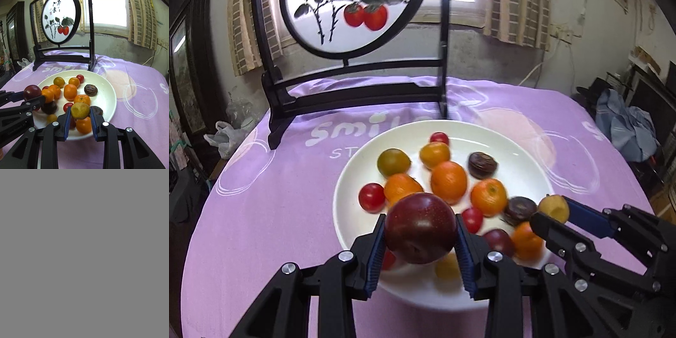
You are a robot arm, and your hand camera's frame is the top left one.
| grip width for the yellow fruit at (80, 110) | 2.7 cm. |
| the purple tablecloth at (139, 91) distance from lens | 23.5 cm. |
